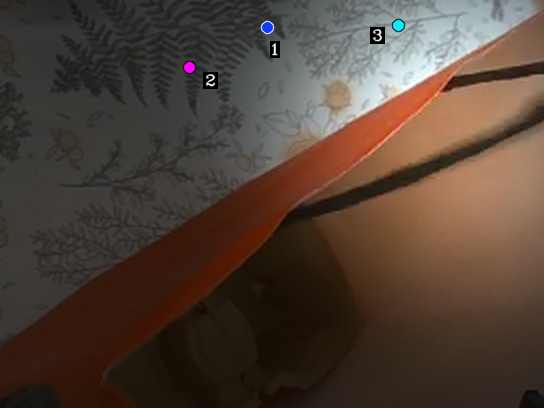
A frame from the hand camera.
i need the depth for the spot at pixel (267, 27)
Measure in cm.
about 51.6 cm

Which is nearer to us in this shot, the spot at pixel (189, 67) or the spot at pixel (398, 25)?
the spot at pixel (189, 67)

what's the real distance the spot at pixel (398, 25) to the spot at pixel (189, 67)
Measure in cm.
about 16.7 cm

